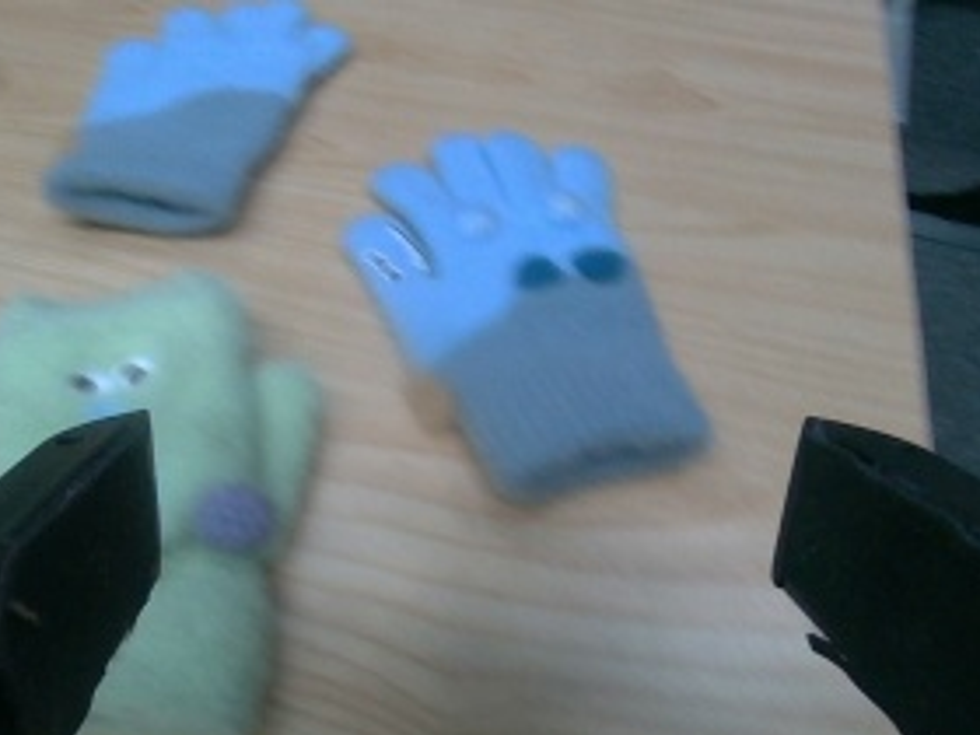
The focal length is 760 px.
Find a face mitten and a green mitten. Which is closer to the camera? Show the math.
Face mitten: at (498, 271), depth ≈ 20.8 cm
Green mitten: at (68, 362), depth ≈ 17.4 cm
Compare the depths: 17.4 < 20.8
Closer to the camera: green mitten
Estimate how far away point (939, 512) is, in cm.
6.8
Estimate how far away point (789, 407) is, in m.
0.195
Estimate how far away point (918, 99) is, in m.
1.219
